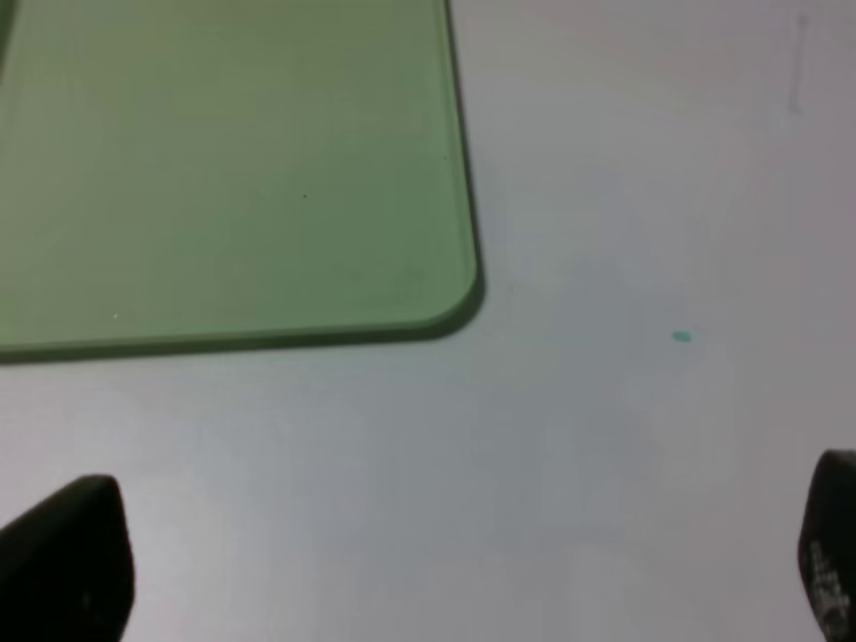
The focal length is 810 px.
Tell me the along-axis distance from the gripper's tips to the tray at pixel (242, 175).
Roughly 333 mm
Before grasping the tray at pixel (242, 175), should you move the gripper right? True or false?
False
